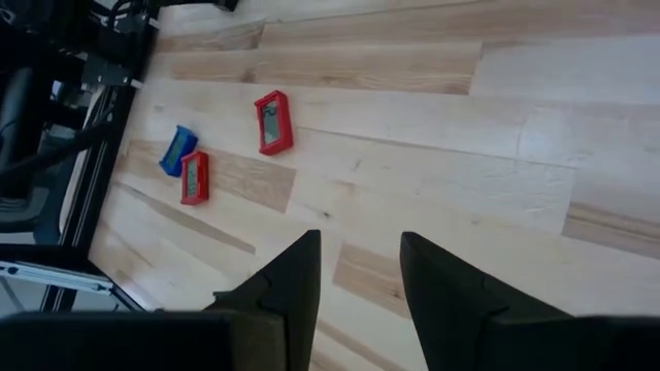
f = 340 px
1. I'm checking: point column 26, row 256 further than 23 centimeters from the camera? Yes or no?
Yes
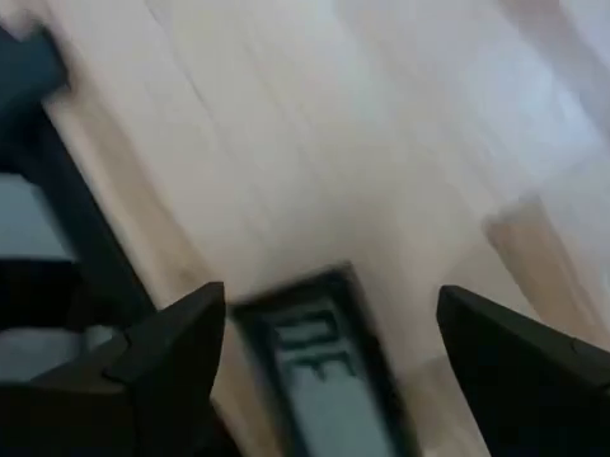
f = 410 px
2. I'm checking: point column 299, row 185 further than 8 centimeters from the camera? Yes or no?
Yes
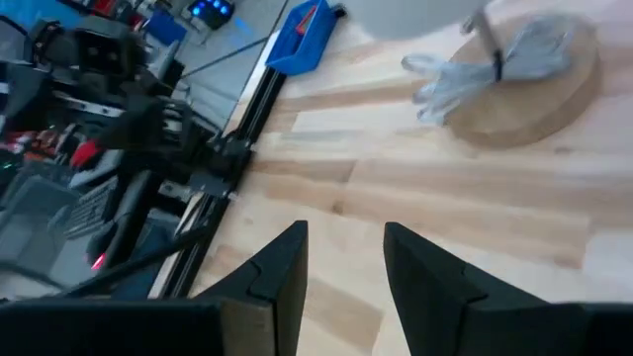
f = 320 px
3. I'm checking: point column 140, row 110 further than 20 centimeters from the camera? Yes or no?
Yes
